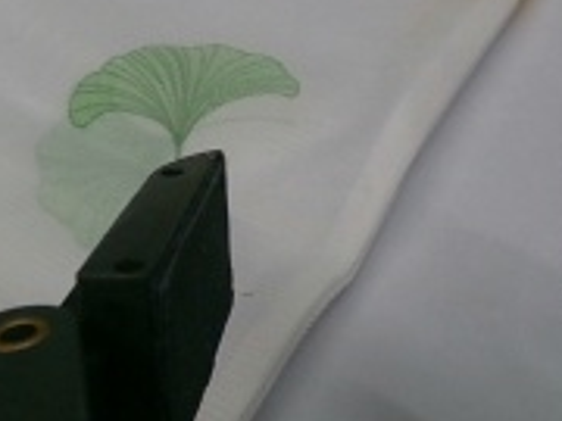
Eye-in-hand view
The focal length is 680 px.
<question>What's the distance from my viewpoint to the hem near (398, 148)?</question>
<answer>180 millimeters</answer>
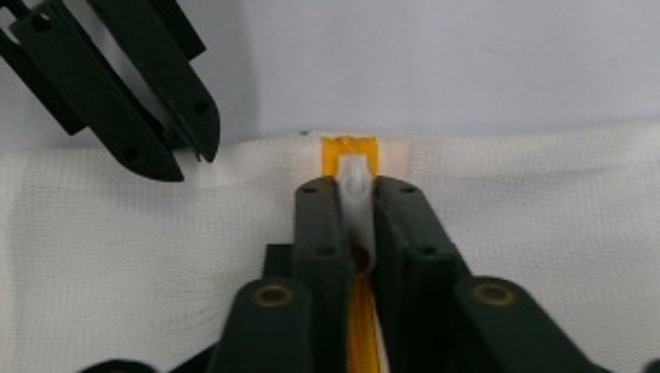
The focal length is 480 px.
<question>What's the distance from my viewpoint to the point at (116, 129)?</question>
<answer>94 millimeters</answer>
